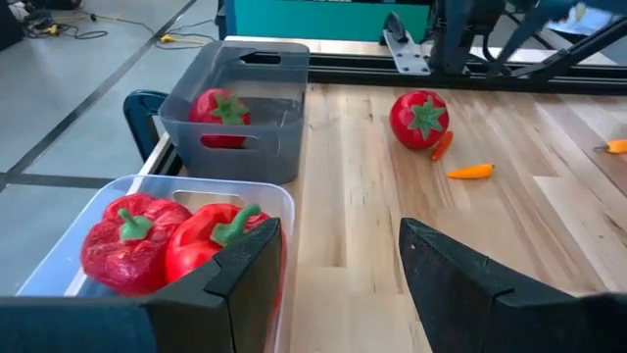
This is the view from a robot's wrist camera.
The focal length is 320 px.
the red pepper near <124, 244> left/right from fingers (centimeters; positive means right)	-13.1
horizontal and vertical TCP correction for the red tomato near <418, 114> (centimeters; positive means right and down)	[+10.4, -0.3]
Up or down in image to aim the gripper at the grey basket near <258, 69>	up
